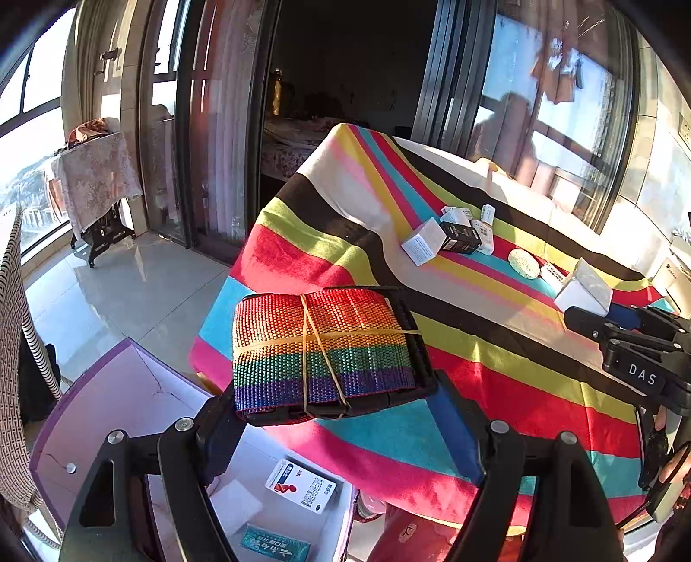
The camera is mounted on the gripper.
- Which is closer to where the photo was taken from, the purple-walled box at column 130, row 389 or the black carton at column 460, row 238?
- the purple-walled box
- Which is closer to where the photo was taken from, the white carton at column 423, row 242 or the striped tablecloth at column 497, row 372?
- the striped tablecloth
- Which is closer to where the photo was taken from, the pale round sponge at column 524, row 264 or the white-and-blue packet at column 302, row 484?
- the white-and-blue packet
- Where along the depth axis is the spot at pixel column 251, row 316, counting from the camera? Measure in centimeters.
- 10.5 cm
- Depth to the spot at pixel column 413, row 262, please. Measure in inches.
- 14.8 in
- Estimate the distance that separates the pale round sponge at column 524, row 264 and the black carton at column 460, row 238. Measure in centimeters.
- 17.5 cm
